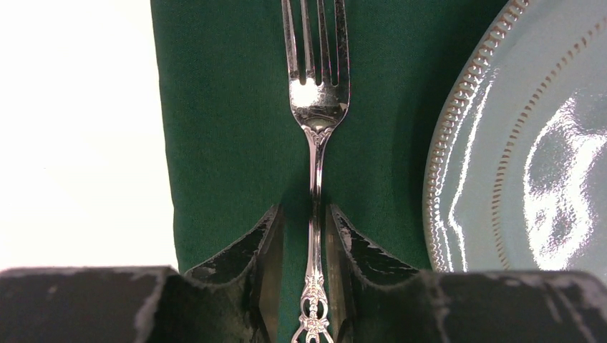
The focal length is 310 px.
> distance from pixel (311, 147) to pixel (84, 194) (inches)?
approx. 5.8 inches
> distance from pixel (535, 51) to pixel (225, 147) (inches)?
approx. 5.2 inches
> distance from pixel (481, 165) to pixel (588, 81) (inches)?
approx. 1.8 inches
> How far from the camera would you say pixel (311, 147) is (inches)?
approx. 5.6 inches
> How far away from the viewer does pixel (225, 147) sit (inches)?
approx. 6.1 inches
